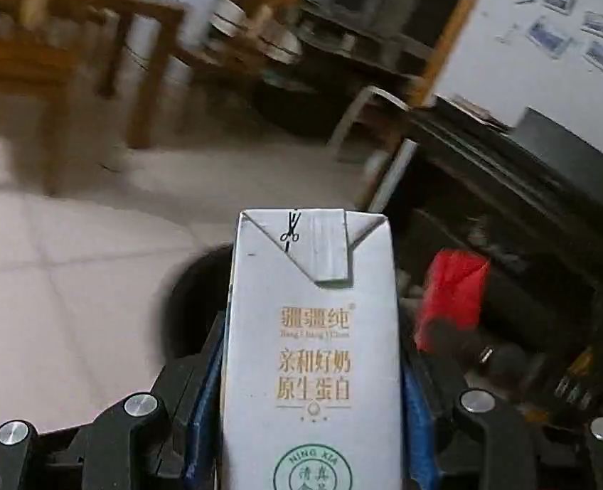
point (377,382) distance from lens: 8.8 cm.
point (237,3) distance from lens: 294.2 cm.
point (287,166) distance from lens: 266.5 cm.
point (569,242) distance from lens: 124.3 cm.
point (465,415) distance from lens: 7.3 cm.
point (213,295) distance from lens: 33.6 cm.
